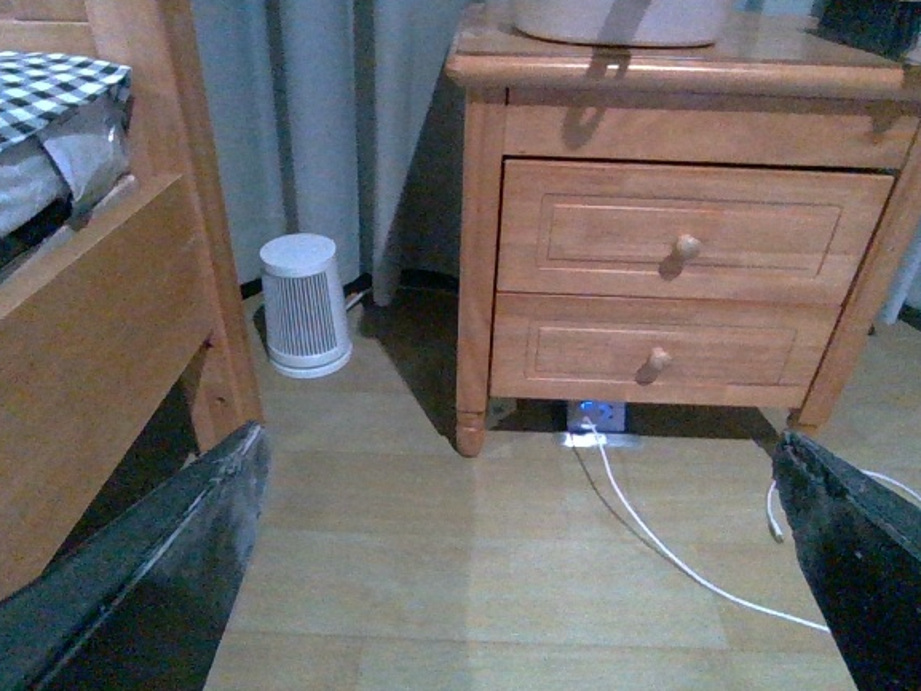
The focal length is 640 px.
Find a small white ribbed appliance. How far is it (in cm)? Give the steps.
Position in the image: (307, 316)
Endpoints: (291, 234), (314, 378)
Span in the image = sqrt((314 - 291)^2 + (378 - 234)^2) = 146 px
Real span: about 21.2 cm
Distance = focal length * real span / span in the image = 640 * 21.2 / 146 = 92.9 cm
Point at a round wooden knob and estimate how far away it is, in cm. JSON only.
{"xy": [685, 248], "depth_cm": 65.6}
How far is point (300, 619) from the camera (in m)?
0.631
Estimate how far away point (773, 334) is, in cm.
72.5
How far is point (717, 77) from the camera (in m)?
0.558
